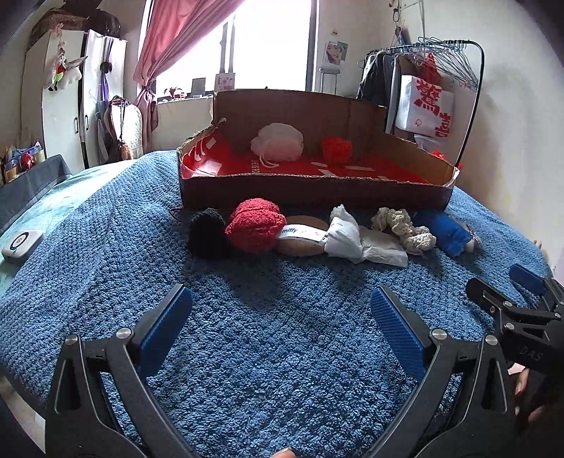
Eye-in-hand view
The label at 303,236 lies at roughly 14 centimeters from the camera.
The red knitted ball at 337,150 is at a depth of 39 centimeters.
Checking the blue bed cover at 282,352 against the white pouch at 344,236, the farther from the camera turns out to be the white pouch.
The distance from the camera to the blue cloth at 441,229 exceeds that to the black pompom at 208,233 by 4 centimeters.
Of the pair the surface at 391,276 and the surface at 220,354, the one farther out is the surface at 391,276.
